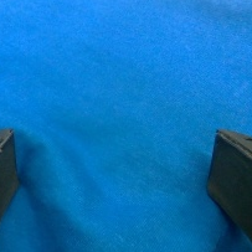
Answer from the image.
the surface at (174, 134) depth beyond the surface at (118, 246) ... 2.1 centimetres
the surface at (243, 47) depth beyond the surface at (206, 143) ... 3.2 centimetres
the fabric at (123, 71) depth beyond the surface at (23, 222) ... 3.8 centimetres
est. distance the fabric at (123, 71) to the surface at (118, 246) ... 7.4 centimetres
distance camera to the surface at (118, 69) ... 12.4 centimetres
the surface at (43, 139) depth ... 9.7 centimetres
